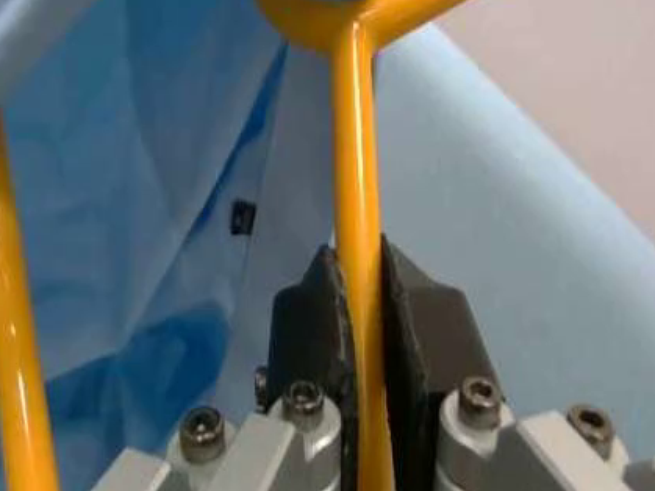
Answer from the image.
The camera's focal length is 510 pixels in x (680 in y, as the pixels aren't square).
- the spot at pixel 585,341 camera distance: 518 millimeters
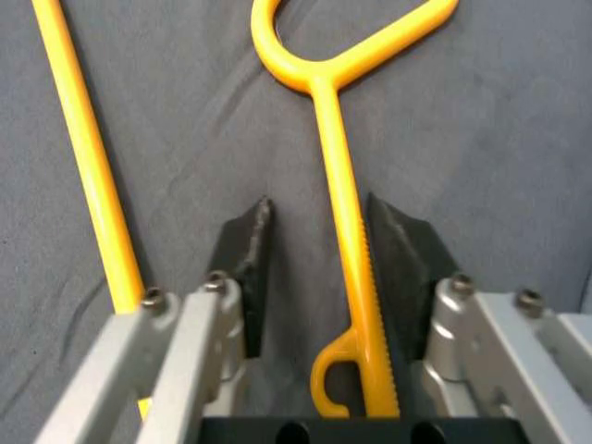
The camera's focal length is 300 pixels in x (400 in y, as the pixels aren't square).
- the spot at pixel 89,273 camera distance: 136 millimeters
